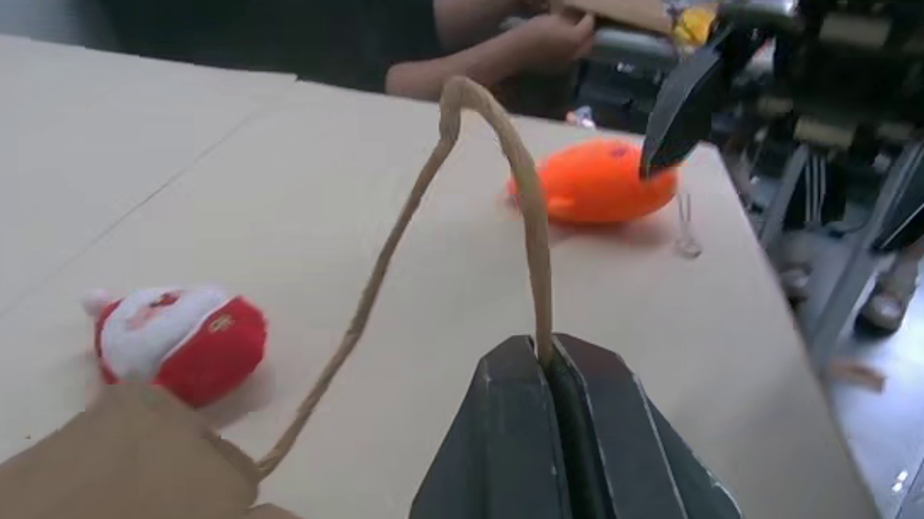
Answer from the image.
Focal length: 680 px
The side of the image the orange toy located at [593, 184] must move toward to reach the red-and-white plush toy located at [191, 341] is the left.
Camera depth of the red-and-white plush toy located at [191, 341] relative to the orange toy located at [593, 184]: closer.
Sliding the red-and-white plush toy located at [191, 341] over to the orange toy located at [593, 184] would move it in the image in this vertical direction: up.
